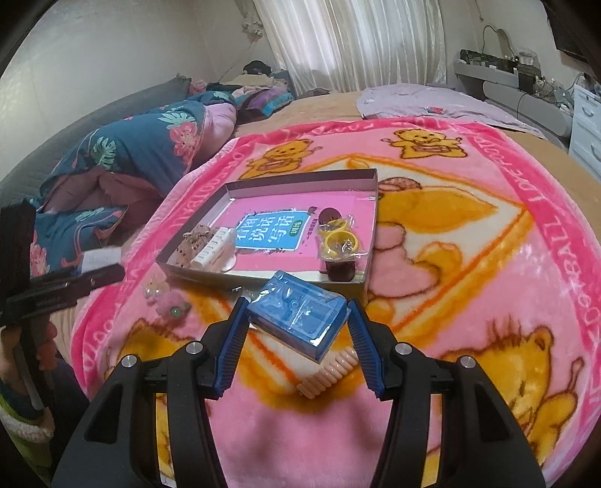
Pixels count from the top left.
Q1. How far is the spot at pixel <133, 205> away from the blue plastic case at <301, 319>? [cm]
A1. 69.8 centimetres

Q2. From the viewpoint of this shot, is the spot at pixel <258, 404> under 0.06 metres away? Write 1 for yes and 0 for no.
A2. 0

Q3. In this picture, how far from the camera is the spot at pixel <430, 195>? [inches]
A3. 12.2 inches

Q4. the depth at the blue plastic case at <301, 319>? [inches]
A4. 3.8 inches

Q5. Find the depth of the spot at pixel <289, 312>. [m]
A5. 0.101 metres

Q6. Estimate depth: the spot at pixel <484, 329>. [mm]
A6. 149 millimetres

